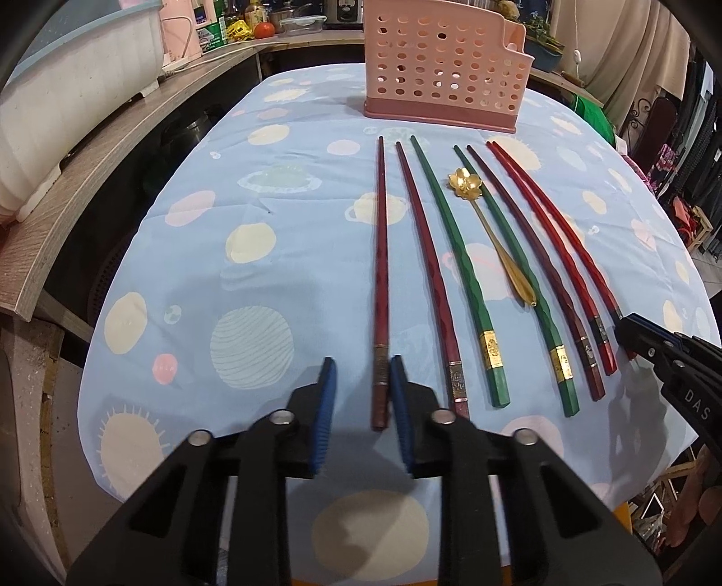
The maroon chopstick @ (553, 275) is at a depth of 5.9 inches.
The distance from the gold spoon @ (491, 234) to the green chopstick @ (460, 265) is 1.6 inches.
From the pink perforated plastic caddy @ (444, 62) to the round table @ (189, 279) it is 11.6 inches.
